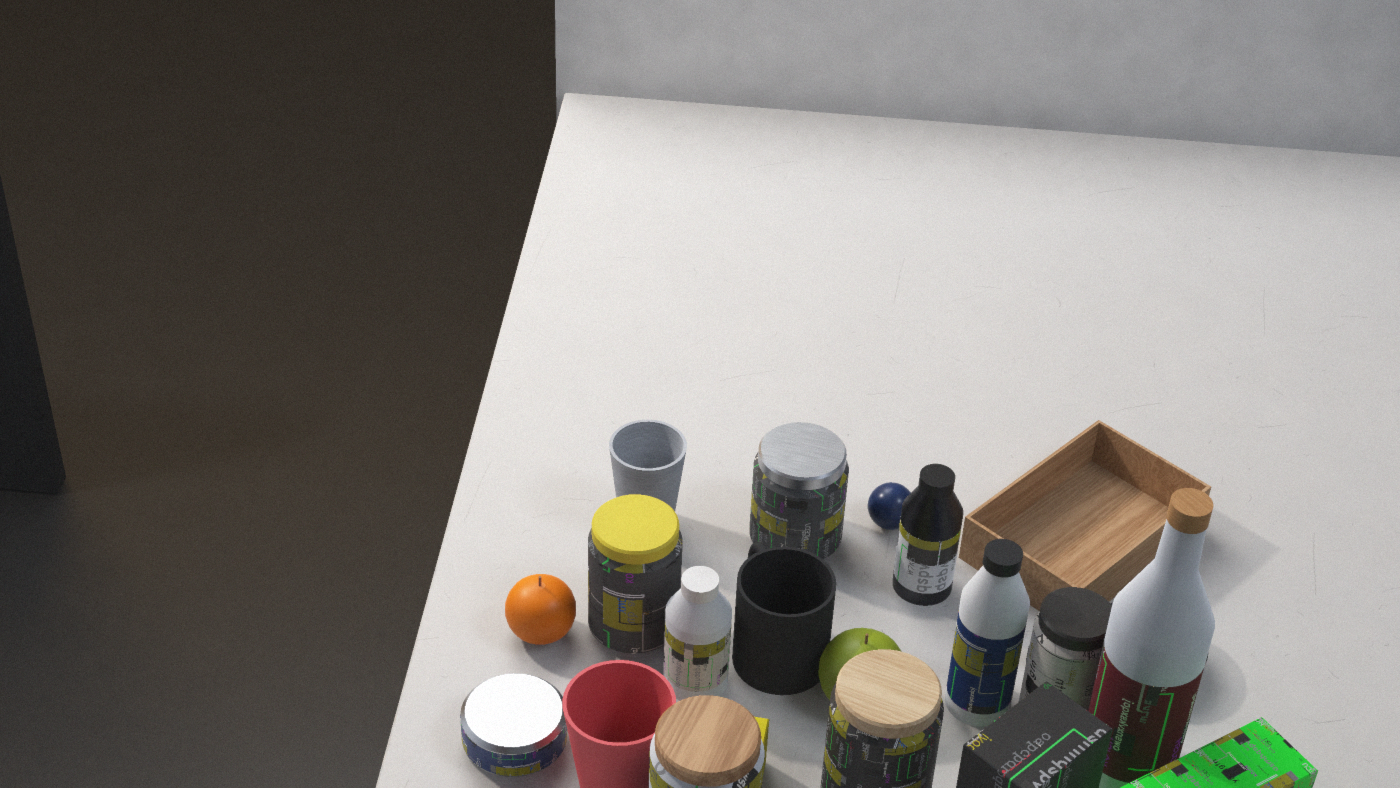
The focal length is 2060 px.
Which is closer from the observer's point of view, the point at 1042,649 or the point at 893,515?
the point at 1042,649

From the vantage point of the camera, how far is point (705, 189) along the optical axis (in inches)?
89.81

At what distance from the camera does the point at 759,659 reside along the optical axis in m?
1.689

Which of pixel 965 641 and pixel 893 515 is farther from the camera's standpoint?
pixel 893 515

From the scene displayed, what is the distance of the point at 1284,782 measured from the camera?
5.042ft

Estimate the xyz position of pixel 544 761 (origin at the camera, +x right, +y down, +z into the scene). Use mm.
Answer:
(-123, 290, 1630)

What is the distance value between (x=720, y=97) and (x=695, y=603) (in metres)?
0.926

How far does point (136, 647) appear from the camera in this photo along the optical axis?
2.666m

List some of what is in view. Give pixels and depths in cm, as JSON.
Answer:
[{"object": "jar", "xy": [799, 489], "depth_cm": 176.8}, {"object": "ball", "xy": [887, 504], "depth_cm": 184.0}]

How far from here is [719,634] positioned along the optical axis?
1.654 metres

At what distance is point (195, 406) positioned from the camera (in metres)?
3.040

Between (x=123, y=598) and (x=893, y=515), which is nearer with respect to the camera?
(x=893, y=515)

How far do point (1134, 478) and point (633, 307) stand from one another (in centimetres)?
53.7

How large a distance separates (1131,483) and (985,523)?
17.0 cm

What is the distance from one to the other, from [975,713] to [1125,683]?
0.574ft

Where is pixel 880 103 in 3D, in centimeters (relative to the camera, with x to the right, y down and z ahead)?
(21.0, -33.8, 239.8)

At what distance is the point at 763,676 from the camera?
1.699 meters

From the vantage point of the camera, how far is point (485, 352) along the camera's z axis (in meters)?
3.161
